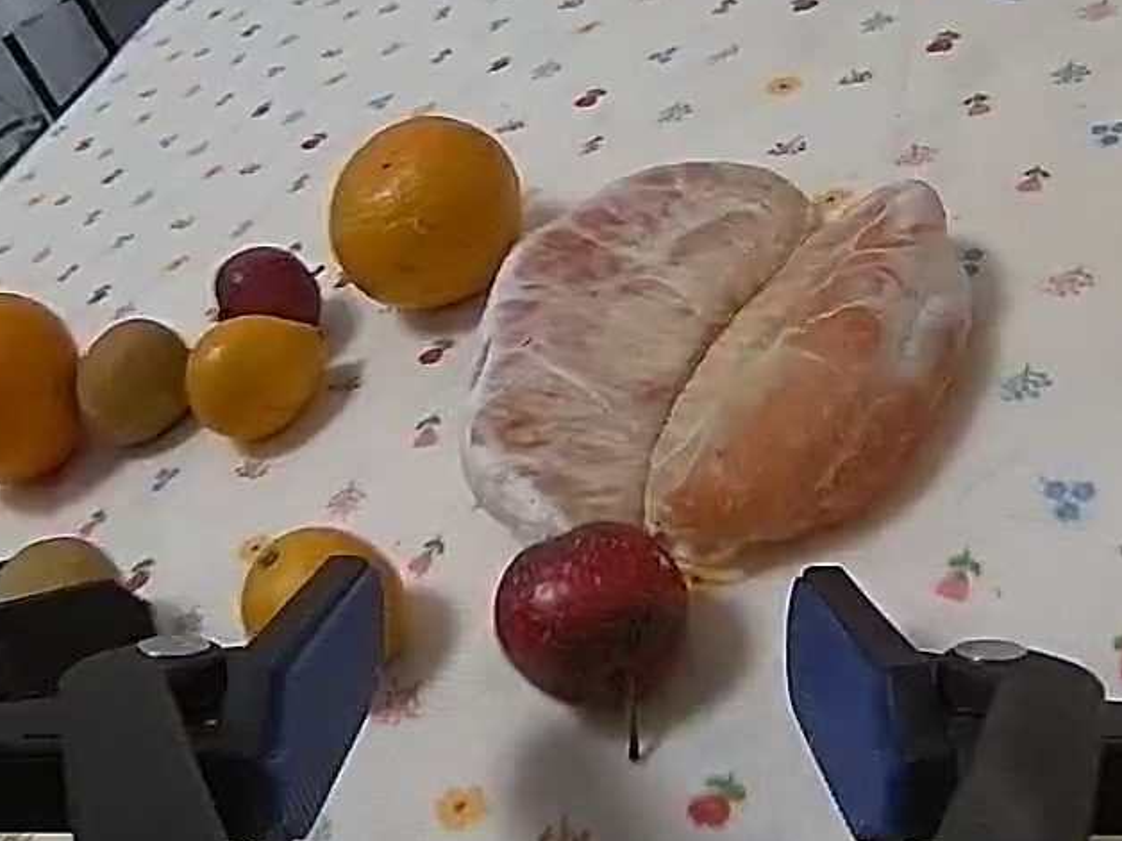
Towing the small tan-yellow round fruit at 259,368 and the small dark red fruit at 597,602 away from the lens together, is the small tan-yellow round fruit at 259,368 the trailing one? Format: JSON

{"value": "no"}

If the small tan-yellow round fruit at 259,368 and the small dark red fruit at 597,602 swapped places, would the small tan-yellow round fruit at 259,368 look smaller to the camera afterward? Format: JSON

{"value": "no"}

If you swept your eyes up from the bottom edge of the picture, which of the small tan-yellow round fruit at 259,368 or the small dark red fruit at 597,602 would you come to first? Format: JSON

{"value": "the small dark red fruit"}

